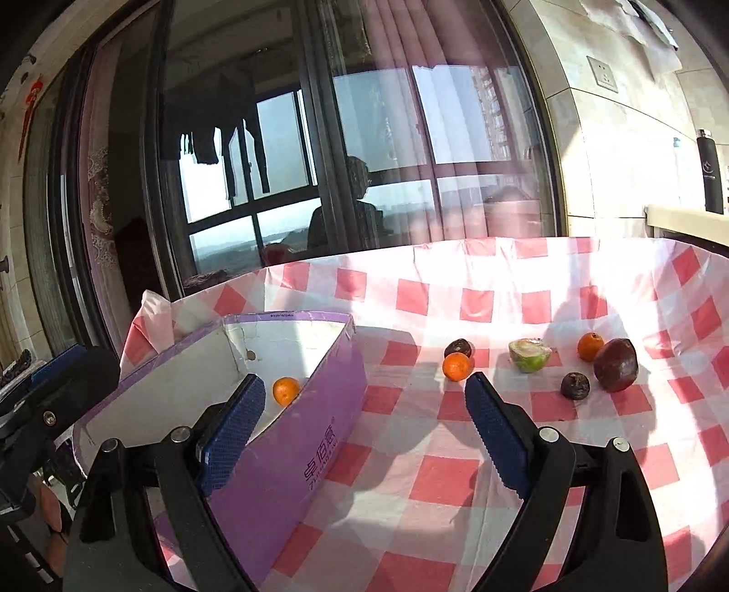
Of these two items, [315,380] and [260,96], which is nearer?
[315,380]

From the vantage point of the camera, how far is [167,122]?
1.762 ft

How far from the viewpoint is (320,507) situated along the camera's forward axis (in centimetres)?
20.5

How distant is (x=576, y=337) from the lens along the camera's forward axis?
0.366m

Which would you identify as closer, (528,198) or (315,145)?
(315,145)

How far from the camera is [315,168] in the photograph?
0.537 m

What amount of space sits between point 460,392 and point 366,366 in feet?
0.539

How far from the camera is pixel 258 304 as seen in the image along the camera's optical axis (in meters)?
0.514

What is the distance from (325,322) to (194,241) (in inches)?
22.64

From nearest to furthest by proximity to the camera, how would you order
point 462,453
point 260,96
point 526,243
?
1. point 462,453
2. point 526,243
3. point 260,96

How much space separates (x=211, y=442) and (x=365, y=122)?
64.4cm

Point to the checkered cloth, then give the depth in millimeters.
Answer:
[451, 477], 216 millimeters

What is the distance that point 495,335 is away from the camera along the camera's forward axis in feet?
1.423

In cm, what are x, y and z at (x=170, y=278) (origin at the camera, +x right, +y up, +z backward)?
(-54.7, 6.8, -64.5)

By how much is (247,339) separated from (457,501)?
14.67 inches

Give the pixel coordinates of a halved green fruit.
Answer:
(529, 354)

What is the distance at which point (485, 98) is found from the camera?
0.512 m

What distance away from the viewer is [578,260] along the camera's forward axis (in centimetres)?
36.1

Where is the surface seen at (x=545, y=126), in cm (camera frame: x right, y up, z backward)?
(42.7, 42.1, -47.0)

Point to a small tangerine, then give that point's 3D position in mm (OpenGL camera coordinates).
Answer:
(455, 367), at (116, -84, -346)
